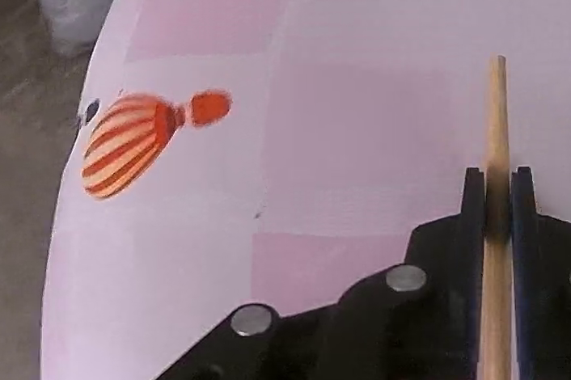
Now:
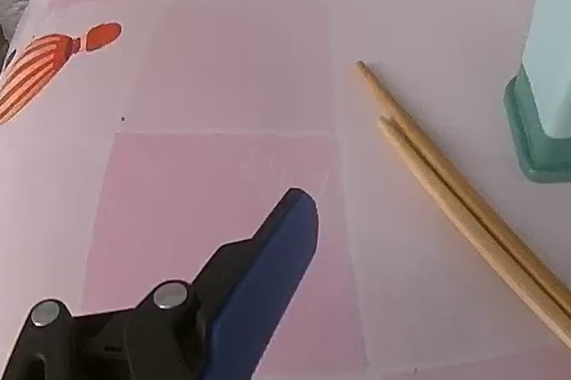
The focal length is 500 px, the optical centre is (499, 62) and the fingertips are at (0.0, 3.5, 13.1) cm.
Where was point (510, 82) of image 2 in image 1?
out of view
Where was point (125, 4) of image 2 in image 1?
[227, 62]
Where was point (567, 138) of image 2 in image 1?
out of view
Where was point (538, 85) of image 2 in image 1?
out of view
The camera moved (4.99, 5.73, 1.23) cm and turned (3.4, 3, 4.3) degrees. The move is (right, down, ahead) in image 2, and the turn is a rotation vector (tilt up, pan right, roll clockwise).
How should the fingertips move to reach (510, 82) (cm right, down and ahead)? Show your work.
Same point in image 1: out of view, so can't triangulate
Depth ≈ 21.9 cm
Right of the camera = (x − centre x) × depth / focal length = (510 − 499) × 21.9 / 500 = 0.5 cm
Down from the camera = (y − centre y) × depth / focal length = (82 − 62) × 21.9 / 500 = 0.9 cm
From the fingertips = (right, down, depth) − fingertips = (0.5, 0.9, 21.9) − (0.0, 3.5, 13.1) = (0.5, -2.6, 8.8) cm
Between the fingers? no
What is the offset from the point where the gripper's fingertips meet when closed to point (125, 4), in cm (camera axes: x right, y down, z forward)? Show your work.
Same point in image 1: (227, 62)
Lens distortion: too large to triangulate
Depth ≈ 21.8 cm
Right of the camera ≈ -20.7 cm
Down from the camera ≈ -3.2 cm
From the fingertips = (right, down, depth) − fingertips = (-20.7, -3.2, 21.8) − (0.0, 3.5, 13.1) = (-20.7, -6.7, 8.7) cm
Between the fingers? no
